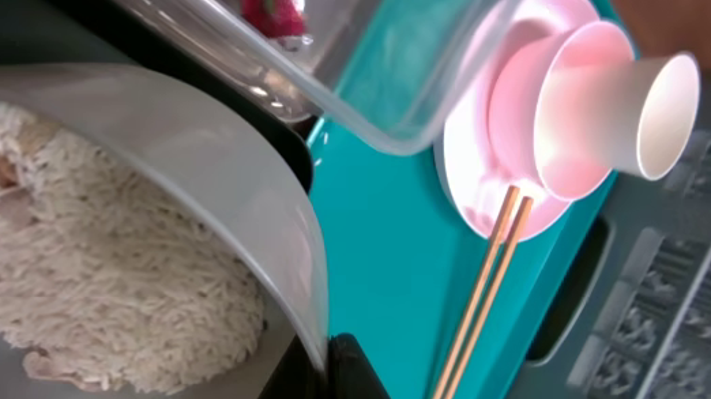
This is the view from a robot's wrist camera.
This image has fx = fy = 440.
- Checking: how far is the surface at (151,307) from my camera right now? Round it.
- I'd estimate 12 cm.
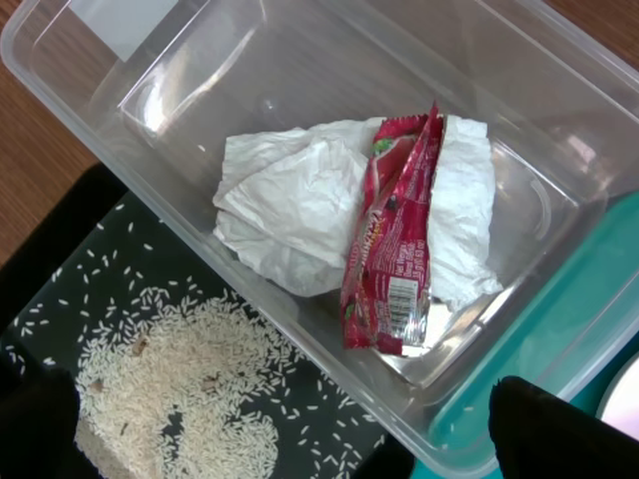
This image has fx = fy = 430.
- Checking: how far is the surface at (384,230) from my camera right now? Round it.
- I'd estimate 23 cm.
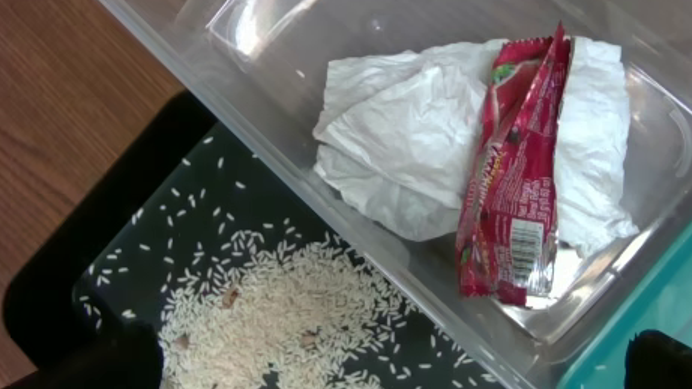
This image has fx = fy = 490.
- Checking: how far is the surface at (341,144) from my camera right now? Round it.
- I'd estimate 23 cm.
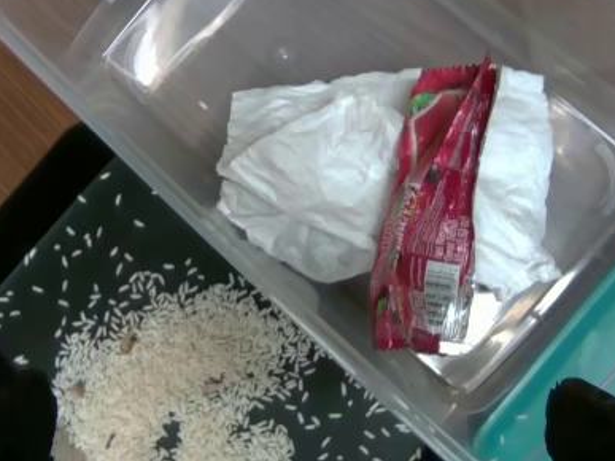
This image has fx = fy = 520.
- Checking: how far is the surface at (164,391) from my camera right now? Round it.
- I'd estimate 30 cm.
